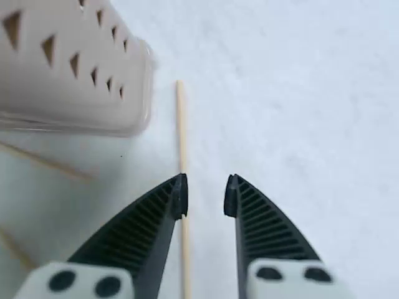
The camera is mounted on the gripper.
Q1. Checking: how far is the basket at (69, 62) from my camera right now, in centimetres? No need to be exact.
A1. Approximately 12 centimetres.

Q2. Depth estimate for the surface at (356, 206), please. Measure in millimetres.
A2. Looks like 191 millimetres.

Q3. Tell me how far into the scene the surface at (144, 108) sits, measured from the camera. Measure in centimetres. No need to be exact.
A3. 21 centimetres, roughly.

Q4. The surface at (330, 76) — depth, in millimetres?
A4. The depth is 191 millimetres.

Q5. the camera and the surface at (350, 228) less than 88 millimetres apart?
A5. nope

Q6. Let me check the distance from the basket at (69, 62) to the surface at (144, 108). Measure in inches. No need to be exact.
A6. 4 inches or so.

